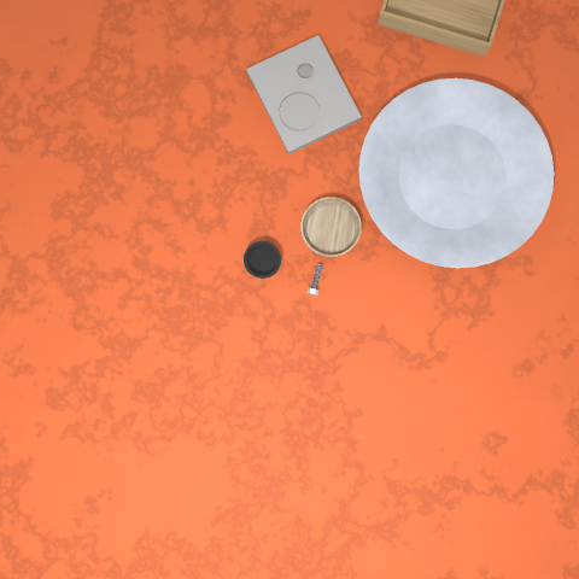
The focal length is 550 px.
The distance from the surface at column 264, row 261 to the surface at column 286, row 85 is 176 mm.
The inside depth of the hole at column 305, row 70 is 4 mm.
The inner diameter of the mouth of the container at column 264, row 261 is 32 mm.
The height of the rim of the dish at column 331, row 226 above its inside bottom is 10 mm.
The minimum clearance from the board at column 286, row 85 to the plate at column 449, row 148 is 18 mm.
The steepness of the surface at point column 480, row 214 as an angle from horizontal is 1 deg.
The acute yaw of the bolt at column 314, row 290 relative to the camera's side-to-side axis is 75 deg.
